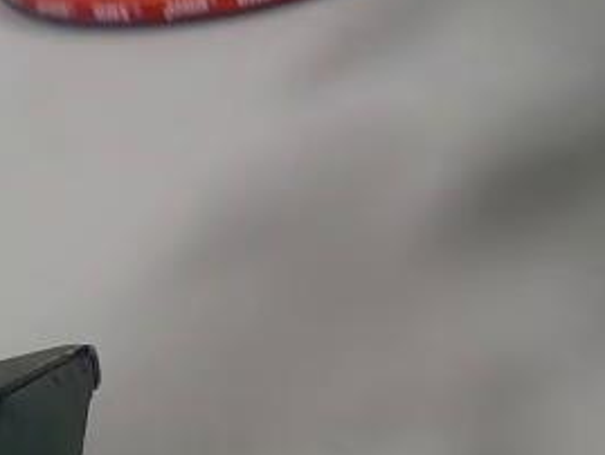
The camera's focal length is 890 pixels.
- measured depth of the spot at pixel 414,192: 0.219 meters
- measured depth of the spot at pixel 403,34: 0.280 meters
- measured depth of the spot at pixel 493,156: 0.226 meters
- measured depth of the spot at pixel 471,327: 0.184 meters
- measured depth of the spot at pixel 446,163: 0.226 meters
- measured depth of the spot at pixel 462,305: 0.189 meters
